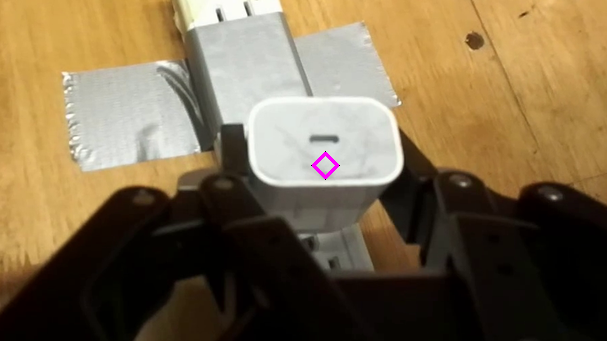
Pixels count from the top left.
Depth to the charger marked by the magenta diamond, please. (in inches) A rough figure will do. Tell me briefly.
6 inches.
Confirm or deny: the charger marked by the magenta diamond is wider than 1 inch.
yes
